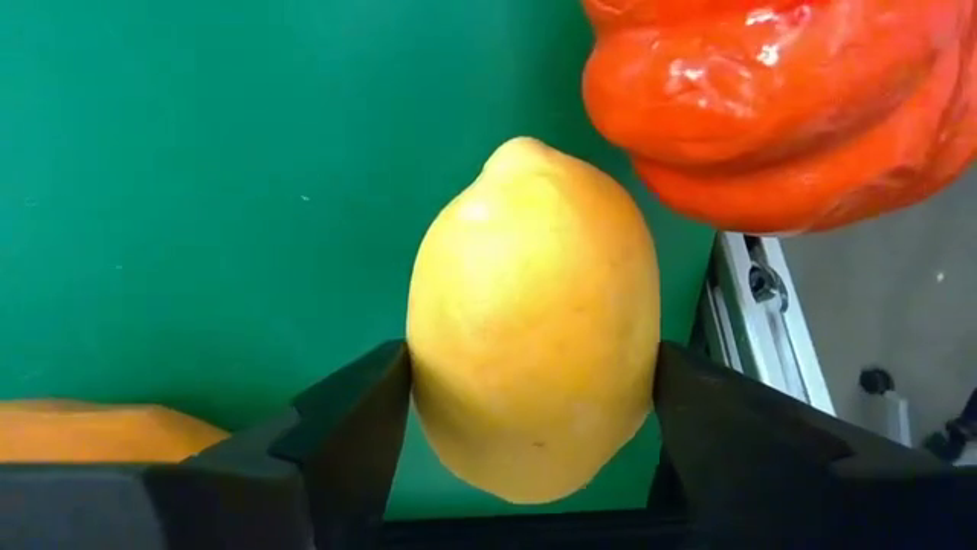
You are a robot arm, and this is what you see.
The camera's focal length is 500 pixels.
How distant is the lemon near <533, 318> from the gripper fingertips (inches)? Approx. 1.0 inches.
